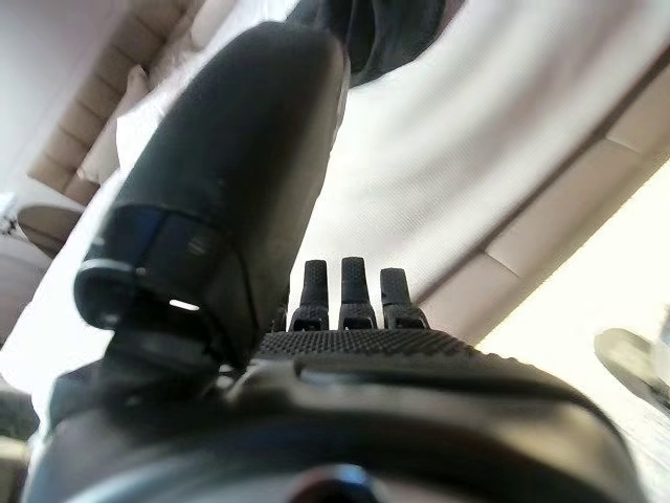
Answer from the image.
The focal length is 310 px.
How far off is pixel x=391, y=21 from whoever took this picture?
43.5 cm
